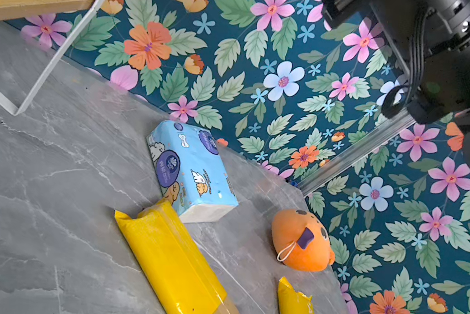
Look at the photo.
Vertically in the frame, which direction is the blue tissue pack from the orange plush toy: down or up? up
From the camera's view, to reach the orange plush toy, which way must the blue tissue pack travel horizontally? right
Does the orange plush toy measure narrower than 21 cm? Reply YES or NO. YES
